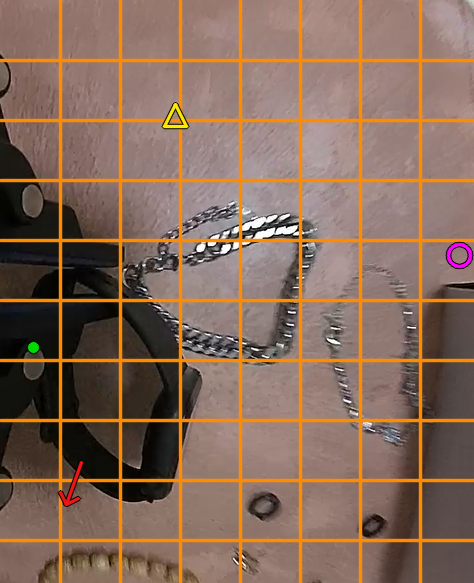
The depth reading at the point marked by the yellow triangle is 14.9 cm.
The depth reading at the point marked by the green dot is 7.5 cm.
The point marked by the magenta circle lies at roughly 17.5 cm from the camera.
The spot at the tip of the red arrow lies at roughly 15.1 cm from the camera.
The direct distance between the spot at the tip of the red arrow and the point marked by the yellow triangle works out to 17.1 cm.
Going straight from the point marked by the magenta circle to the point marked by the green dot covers 18.0 cm.
